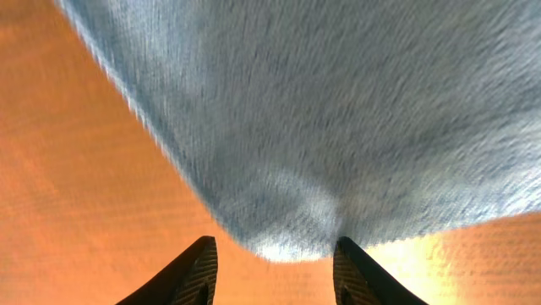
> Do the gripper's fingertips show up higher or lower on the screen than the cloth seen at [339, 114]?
In the image, the gripper's fingertips appear lower than the cloth seen at [339, 114].
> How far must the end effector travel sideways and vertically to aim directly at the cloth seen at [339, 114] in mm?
Adjust 19 mm right and 49 mm up.
